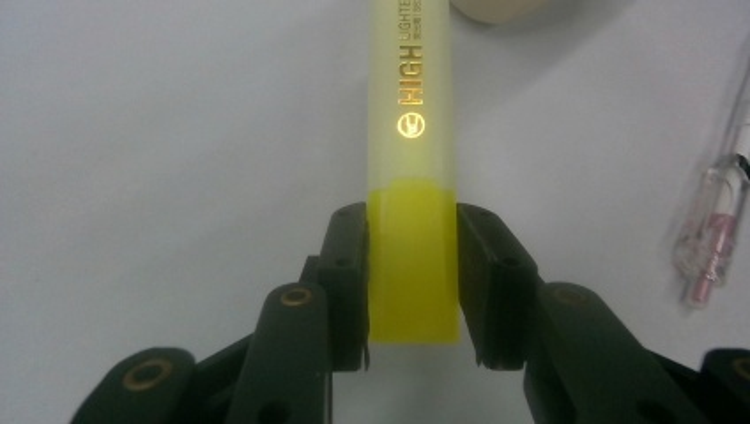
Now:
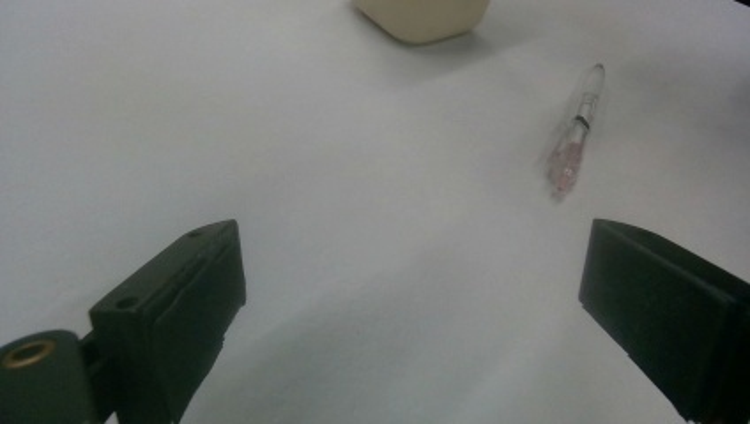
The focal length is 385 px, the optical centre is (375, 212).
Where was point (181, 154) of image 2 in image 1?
[204, 287]
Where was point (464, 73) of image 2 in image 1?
[565, 70]
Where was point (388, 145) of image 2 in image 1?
hidden
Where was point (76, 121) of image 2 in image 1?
[71, 246]
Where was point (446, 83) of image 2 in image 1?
[540, 98]
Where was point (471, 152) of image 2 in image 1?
[572, 231]
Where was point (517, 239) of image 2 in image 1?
hidden
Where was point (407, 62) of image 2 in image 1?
[483, 61]
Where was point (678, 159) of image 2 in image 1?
out of view
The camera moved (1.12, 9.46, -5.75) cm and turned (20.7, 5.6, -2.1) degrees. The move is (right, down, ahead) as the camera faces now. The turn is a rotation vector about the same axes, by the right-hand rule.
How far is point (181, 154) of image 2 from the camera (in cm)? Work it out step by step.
Match in image 1: (204, 287)
Lens distortion: small
Without the rotation = (204, 287) rotated by (-20.7, -5.6, 2.1) degrees = (119, 451)
Disparity in y = 451 - 154 = 297 px
Pixels from centre = 451 - 212 = 239 px
Depth = (focal length * move down - pixels from centre * move ahead) / disparity = (385 * 9.46 - 239 * (-5.75)) / 297 = (3642.1 - (-1374.25)) / 297 = 5016.35 / 297 = 16.9 cm
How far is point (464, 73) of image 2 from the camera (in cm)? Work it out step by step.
Match in image 1: (565, 70)
Lens distortion: small
Without the rotation = (565, 70) rotated by (-20.7, -5.6, 2.1) degrees = (513, 223)
Disparity in y = 223 - 73 = 150 px
Pixels from centre = 223 - 212 = 11 px
Depth = (focal length * move down - pixels from centre * move ahead) / disparity = (385 * 9.46 - 11 * (-5.75)) / 150 = (3642.1 - (-63.25)) / 150 = 3705.35 / 150 = 24.7 cm
